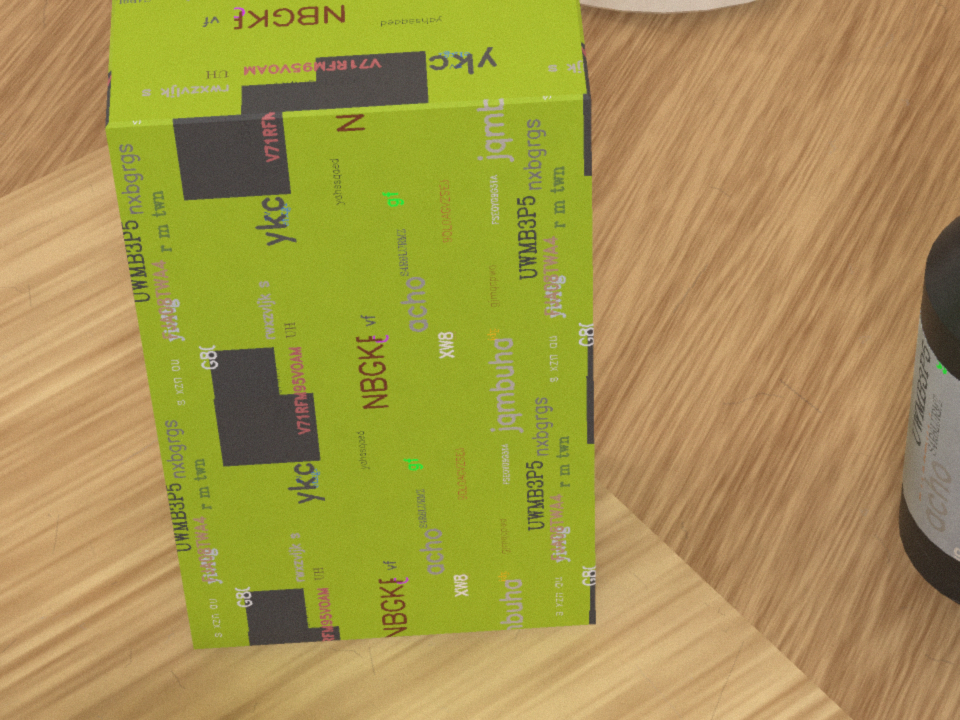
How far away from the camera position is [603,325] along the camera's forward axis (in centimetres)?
75.4

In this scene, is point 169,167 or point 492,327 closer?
point 169,167

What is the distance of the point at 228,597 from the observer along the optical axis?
670mm

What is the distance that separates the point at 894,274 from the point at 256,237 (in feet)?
0.763

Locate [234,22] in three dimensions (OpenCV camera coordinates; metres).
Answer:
(-0.049, -0.068, 0.585)

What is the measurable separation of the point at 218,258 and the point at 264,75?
0.136 feet

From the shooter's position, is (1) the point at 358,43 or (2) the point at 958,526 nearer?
(1) the point at 358,43

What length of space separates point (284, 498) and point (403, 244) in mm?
82

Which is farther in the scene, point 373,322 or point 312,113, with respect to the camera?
point 373,322

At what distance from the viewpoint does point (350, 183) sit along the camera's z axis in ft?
1.900

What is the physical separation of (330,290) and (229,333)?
0.024 meters

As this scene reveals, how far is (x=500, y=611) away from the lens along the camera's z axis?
0.679 meters

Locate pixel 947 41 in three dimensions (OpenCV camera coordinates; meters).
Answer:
(0.133, -0.090, 0.827)

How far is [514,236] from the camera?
592 mm

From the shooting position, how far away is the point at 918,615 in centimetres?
68.4

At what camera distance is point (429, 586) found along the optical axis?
671 millimetres

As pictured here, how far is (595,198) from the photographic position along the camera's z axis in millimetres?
787
